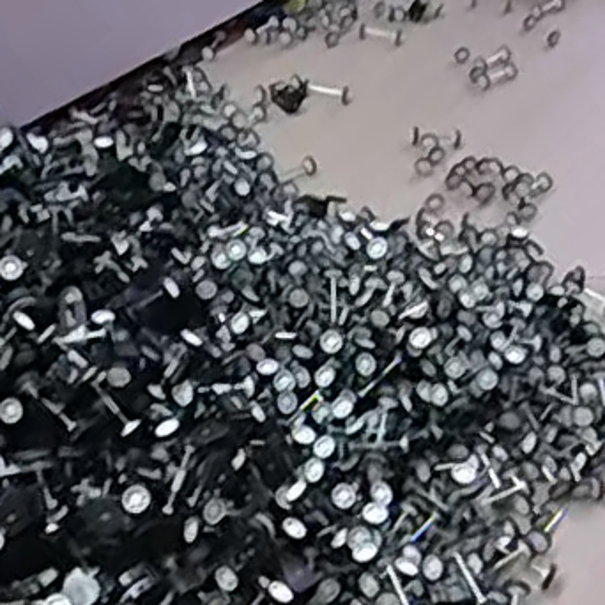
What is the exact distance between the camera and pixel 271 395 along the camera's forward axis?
434 mm

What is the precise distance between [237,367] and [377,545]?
0.342 ft

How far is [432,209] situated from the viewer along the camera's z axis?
570mm

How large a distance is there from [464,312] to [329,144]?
0.633 feet

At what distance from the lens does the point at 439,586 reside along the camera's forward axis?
1.275 ft

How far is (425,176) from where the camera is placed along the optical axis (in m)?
0.60

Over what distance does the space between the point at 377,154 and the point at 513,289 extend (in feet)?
0.49

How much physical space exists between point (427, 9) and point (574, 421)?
394 mm

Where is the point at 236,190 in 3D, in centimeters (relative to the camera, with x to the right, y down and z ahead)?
(-3.5, -6.0, 54.4)

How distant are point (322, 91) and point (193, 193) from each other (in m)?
0.15

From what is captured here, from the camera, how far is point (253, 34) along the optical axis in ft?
2.29

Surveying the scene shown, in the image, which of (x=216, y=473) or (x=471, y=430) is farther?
(x=471, y=430)

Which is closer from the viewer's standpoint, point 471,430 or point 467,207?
point 471,430

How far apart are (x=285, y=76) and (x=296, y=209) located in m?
0.17

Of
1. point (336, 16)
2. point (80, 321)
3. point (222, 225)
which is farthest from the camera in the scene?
point (336, 16)

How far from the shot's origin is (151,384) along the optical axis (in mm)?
427

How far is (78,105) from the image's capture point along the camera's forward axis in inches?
24.29

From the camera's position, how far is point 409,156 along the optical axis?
2.011ft

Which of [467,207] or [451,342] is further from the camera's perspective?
[467,207]

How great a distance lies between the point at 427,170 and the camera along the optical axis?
1.975 feet

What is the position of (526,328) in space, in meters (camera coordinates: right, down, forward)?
(0.108, 0.012, 0.488)

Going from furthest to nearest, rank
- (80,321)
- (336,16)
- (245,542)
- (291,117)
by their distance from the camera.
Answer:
(336,16)
(291,117)
(80,321)
(245,542)

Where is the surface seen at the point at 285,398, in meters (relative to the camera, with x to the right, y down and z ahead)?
(-0.007, 0.040, 0.432)
